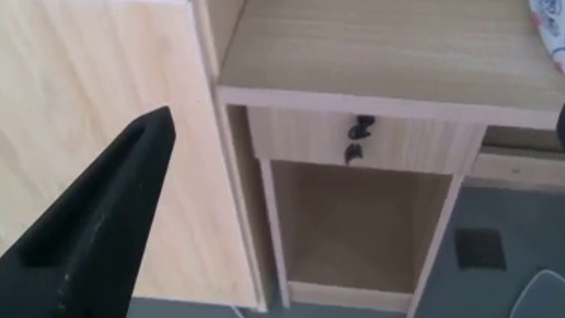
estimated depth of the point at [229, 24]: 55 centimetres
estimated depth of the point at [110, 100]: 55 centimetres
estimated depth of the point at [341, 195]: 101 centimetres
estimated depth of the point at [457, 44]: 54 centimetres
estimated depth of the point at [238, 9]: 58 centimetres
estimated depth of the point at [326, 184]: 103 centimetres
